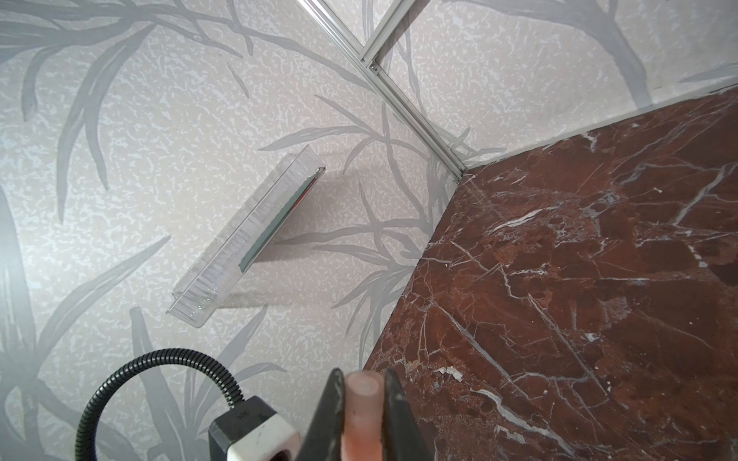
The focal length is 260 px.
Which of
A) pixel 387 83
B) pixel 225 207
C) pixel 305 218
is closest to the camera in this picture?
pixel 225 207

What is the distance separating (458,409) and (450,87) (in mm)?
604

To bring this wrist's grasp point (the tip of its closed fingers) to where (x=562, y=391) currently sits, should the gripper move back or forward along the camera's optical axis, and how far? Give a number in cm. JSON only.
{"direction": "forward", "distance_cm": 19.6}

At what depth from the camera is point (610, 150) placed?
0.417 m

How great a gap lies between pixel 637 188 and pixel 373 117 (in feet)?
1.735

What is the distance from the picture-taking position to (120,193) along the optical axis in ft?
1.537

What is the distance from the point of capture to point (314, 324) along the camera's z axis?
61.0cm

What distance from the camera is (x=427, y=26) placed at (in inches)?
20.79

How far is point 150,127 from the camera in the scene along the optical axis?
0.489 metres

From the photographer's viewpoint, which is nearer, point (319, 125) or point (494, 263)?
point (494, 263)

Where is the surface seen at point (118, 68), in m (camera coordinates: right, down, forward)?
(-0.437, -0.279, 0.471)

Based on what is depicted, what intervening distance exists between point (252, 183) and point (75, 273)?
325mm

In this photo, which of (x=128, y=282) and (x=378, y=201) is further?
(x=378, y=201)

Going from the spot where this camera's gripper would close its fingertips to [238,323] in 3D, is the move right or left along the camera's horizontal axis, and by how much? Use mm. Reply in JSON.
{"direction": "left", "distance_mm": 252}

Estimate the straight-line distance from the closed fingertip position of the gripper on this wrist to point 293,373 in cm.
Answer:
57.1

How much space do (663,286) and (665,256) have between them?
0.115 feet

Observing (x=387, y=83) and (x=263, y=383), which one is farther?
(x=387, y=83)

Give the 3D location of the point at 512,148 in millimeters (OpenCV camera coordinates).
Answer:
(368, -189, 624)

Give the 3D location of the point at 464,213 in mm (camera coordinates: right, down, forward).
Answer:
(253, -44, 626)

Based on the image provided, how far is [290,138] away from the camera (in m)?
0.598

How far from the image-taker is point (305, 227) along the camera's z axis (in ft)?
1.993

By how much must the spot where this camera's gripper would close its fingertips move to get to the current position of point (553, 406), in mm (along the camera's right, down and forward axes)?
(218, 131, 195)

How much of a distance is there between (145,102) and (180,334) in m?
0.418

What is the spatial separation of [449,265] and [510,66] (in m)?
0.385

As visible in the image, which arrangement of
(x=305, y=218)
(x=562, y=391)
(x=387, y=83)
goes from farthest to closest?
(x=387, y=83)
(x=305, y=218)
(x=562, y=391)

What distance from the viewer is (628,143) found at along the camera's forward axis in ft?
1.316

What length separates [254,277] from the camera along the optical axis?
0.560m
